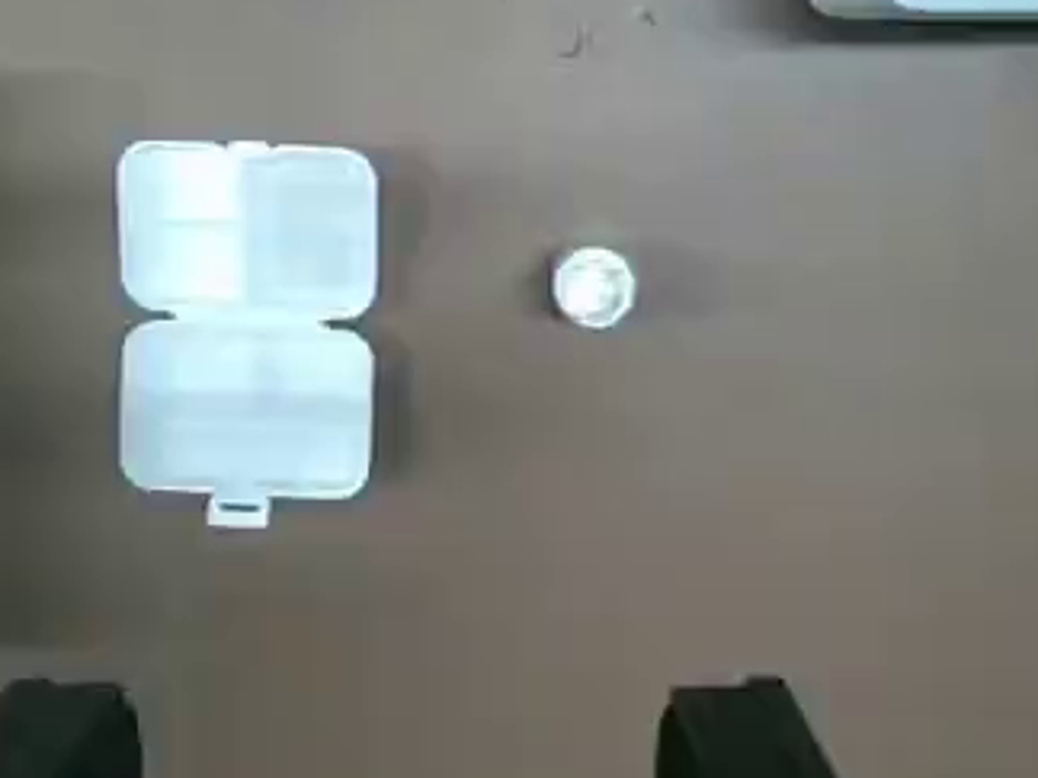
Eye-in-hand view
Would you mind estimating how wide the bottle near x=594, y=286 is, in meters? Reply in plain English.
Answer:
The span of the bottle near x=594, y=286 from edge to edge is 0.034 meters.
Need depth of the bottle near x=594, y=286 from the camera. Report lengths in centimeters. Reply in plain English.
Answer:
The distance between the lens and the bottle near x=594, y=286 is 50.6 centimeters.
